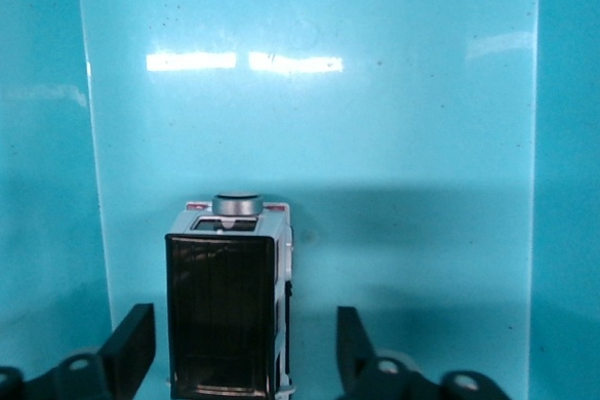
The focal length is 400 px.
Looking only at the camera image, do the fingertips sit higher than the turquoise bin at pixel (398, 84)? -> No.
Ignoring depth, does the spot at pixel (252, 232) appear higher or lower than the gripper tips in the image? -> Higher.
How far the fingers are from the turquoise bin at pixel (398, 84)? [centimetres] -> ~12.9 centimetres.
